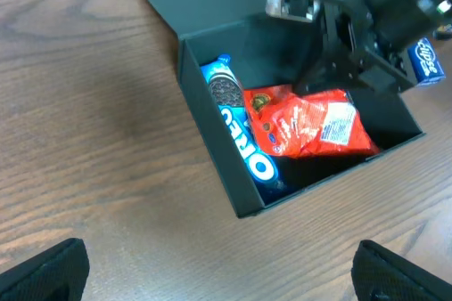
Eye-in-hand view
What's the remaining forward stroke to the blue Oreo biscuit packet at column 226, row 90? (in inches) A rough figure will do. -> 9
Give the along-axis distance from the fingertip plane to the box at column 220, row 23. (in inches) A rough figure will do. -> 10
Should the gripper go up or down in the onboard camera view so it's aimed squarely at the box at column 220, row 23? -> up
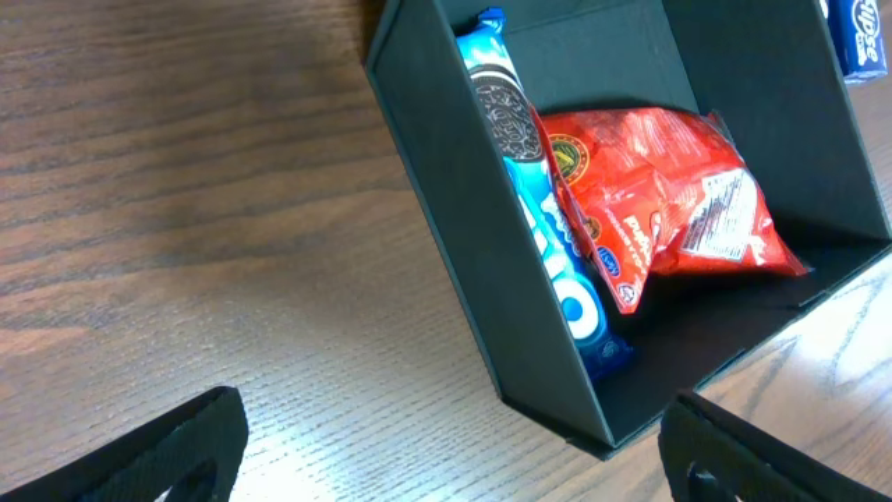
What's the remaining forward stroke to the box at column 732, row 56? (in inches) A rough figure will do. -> 8
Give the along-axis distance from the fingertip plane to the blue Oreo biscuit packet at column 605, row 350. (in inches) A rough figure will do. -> 4
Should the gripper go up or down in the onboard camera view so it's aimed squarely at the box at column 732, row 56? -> up
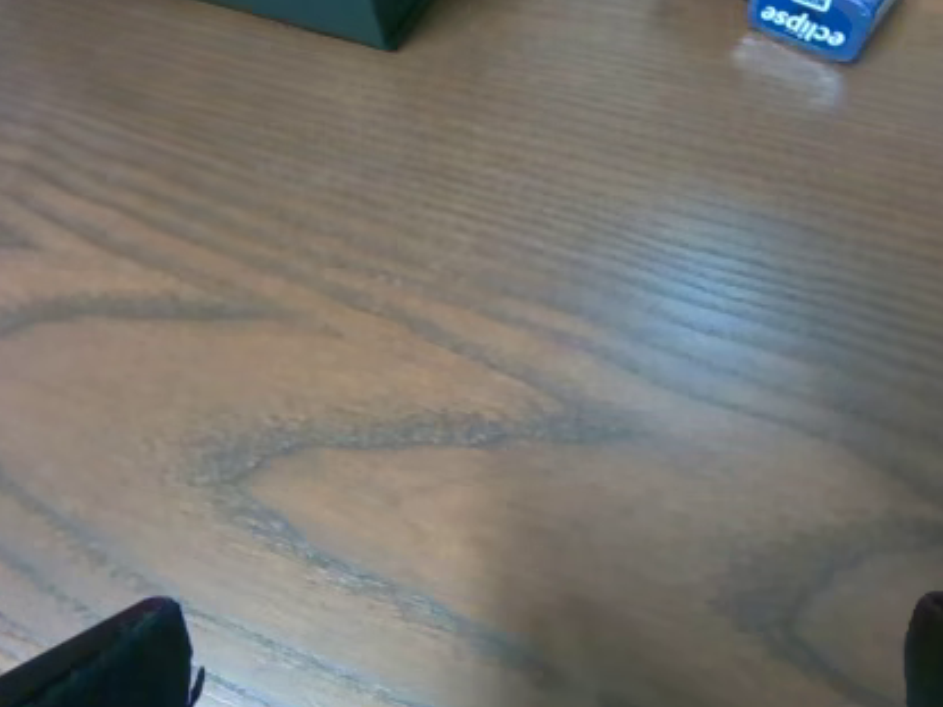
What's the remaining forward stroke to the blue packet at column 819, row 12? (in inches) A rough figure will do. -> 7
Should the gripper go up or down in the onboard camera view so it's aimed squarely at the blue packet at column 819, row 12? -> up
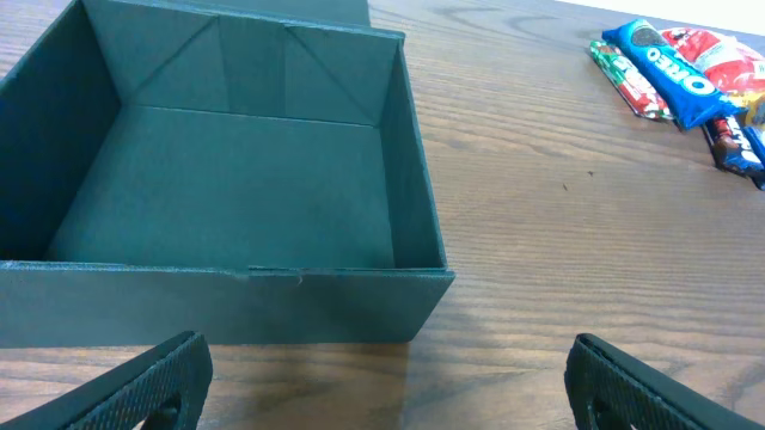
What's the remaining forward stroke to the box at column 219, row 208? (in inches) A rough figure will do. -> 6
